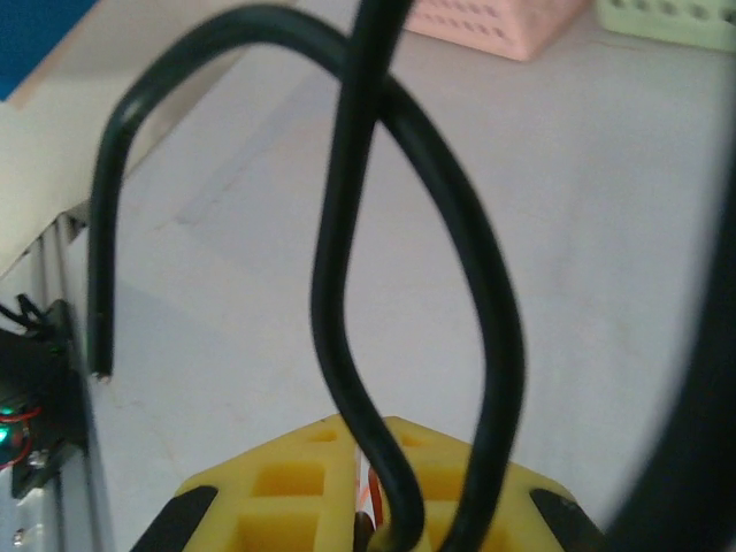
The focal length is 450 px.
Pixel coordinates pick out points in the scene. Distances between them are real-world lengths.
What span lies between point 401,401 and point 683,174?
0.533ft

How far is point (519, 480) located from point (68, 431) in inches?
14.79

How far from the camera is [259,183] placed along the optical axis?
38.3cm

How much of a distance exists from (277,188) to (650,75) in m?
0.257

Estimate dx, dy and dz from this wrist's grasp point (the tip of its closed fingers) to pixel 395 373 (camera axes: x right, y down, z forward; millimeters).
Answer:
(13, 15, 131)

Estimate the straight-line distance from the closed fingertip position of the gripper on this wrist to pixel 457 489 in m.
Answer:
0.025

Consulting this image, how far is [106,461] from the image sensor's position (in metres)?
0.309

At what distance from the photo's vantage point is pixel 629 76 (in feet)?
0.781

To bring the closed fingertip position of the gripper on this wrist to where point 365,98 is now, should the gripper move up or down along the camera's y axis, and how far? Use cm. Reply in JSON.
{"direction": "up", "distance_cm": 5.1}

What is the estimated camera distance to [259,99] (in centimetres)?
46.7

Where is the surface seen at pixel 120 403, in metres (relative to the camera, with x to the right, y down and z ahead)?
(-0.182, 0.094, 0.333)

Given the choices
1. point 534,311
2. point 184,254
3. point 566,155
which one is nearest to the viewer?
point 534,311

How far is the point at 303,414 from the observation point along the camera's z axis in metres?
0.242

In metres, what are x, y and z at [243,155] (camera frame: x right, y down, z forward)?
(-0.115, -0.113, 0.423)

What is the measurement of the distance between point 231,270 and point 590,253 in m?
0.245

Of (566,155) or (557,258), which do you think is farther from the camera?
(566,155)

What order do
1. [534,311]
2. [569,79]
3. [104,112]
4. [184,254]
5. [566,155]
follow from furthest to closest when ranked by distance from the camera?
[104,112], [184,254], [569,79], [566,155], [534,311]

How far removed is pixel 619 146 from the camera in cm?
22.1

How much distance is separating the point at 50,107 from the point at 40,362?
0.361 meters

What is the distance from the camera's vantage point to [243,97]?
19.37 inches

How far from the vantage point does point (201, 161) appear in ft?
1.531

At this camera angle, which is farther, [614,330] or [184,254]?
[184,254]

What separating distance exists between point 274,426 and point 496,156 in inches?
7.73

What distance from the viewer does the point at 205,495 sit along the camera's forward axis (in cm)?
6.2

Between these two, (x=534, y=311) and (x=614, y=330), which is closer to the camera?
(x=614, y=330)

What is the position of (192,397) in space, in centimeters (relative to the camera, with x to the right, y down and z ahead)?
(-11.3, 7.9, 29.4)

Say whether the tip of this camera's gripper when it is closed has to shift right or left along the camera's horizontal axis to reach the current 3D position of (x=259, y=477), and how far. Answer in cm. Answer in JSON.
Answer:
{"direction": "left", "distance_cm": 1.7}
